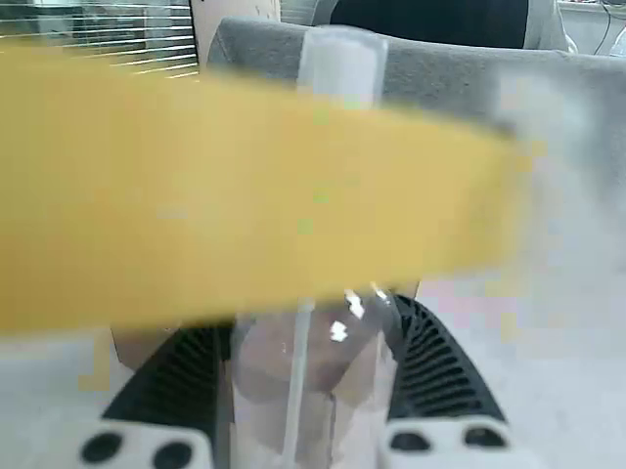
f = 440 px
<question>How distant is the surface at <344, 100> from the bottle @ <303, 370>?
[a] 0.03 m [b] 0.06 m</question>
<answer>[b]</answer>
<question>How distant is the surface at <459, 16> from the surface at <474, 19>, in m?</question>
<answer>0.02 m</answer>
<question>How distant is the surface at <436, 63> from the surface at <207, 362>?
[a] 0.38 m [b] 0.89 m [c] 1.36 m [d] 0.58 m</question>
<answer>[a]</answer>
